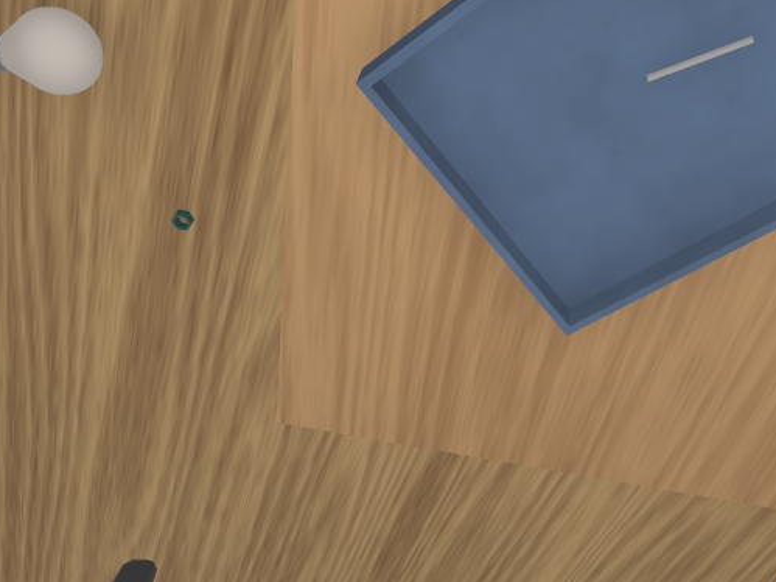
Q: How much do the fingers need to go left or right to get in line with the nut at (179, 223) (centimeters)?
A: 16.9 centimeters to the left
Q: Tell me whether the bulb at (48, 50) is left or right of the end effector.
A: left
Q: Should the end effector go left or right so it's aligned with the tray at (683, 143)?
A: right
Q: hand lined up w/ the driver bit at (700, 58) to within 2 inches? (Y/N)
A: N
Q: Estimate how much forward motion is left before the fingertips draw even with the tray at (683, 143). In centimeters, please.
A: roughly 28.5 centimeters
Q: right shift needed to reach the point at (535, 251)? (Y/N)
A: Y
